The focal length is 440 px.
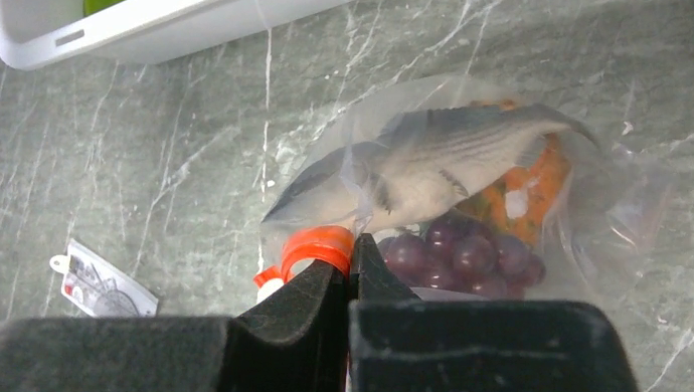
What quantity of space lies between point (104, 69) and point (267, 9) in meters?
0.300

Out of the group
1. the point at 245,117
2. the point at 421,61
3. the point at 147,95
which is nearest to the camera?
the point at 421,61

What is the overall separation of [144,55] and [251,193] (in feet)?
0.599

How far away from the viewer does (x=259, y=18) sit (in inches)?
15.80

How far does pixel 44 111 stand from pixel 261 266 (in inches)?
16.32

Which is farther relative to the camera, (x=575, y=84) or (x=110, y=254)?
(x=110, y=254)

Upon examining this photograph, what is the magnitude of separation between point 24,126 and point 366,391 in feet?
2.557

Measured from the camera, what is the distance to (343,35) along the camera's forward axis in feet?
1.336

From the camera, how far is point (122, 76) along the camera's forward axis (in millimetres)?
547

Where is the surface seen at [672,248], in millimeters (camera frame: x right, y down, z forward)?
(232, 38, 297)

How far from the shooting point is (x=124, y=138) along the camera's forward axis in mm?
549

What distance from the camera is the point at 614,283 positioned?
1.027 ft

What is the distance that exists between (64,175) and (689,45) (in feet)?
2.302

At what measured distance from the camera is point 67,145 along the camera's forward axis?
0.601 meters

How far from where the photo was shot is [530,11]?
332mm

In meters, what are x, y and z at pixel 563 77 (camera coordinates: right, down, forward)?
(0.167, -0.091, 0.324)

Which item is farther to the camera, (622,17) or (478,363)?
(622,17)

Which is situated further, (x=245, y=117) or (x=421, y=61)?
(x=245, y=117)

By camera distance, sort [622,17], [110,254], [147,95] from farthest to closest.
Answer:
[110,254] > [147,95] > [622,17]

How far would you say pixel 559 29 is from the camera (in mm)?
323

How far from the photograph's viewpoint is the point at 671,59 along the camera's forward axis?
0.957 ft

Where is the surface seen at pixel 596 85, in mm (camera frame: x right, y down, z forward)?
(187, -82, 314)

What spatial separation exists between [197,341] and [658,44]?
36.9cm
